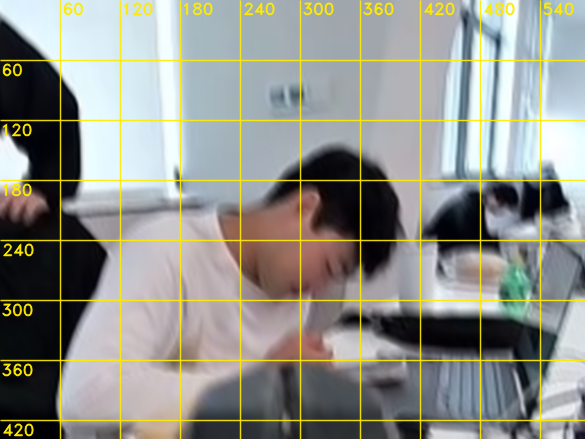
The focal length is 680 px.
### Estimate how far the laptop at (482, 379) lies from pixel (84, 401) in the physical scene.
Around 25.3 inches.

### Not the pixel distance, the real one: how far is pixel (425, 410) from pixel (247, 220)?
Around 16.0 inches.

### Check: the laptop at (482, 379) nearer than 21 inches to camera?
No.

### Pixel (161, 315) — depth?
Around 38.3 inches.

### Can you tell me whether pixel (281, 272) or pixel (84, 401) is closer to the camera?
Pixel (84, 401).

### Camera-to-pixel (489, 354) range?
Around 49.9 inches.

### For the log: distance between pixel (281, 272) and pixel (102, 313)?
Around 11.2 inches.

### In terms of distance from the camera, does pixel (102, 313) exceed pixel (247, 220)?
No.

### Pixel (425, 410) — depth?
Around 38.5 inches.

